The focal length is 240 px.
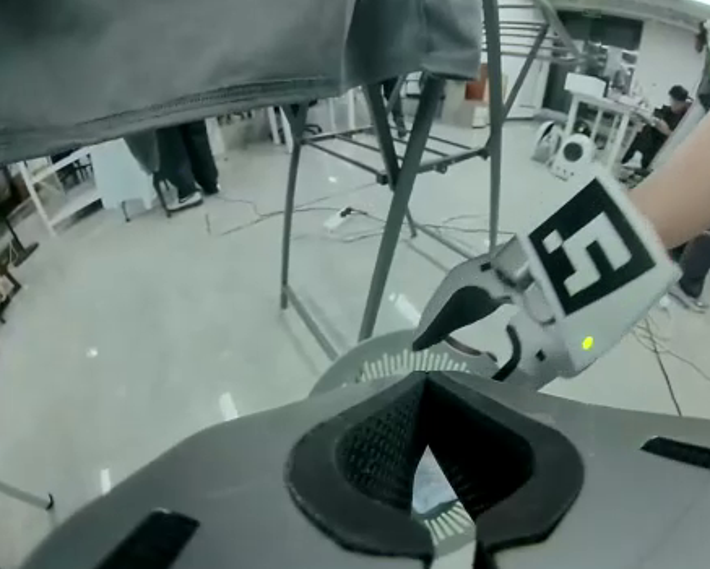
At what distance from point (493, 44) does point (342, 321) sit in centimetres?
82.9

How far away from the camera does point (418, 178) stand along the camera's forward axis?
1.632 meters

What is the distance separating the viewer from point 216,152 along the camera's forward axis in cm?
272.7

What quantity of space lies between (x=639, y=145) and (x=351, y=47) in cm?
298.8

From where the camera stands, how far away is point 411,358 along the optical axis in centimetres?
46.6

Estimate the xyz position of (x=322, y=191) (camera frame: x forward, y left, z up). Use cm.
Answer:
(160.4, 23.5, 61.8)

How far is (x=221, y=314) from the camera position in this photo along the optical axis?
0.935 metres

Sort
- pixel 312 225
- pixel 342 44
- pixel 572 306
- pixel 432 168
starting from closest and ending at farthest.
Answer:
pixel 572 306
pixel 342 44
pixel 432 168
pixel 312 225

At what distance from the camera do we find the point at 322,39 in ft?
0.450

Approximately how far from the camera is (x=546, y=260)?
0.349 ft

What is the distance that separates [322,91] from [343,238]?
102.1 centimetres

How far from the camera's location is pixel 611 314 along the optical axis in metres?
0.074

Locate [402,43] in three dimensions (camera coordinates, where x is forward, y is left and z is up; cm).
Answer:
(17.0, -3.1, 23.3)

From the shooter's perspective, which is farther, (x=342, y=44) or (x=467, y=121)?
(x=467, y=121)

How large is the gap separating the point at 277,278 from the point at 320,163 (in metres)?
1.431

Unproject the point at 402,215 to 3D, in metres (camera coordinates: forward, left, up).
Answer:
(0.352, -0.068, 0.103)

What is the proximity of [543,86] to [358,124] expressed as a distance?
424.8cm

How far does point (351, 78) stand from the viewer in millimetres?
187

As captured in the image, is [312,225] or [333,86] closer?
[333,86]

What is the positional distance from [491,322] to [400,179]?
631 mm

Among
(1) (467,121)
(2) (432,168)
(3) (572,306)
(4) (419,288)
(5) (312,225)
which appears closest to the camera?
(3) (572,306)

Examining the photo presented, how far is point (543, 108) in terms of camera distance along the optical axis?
3487 millimetres

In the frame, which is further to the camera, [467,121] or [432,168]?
[467,121]
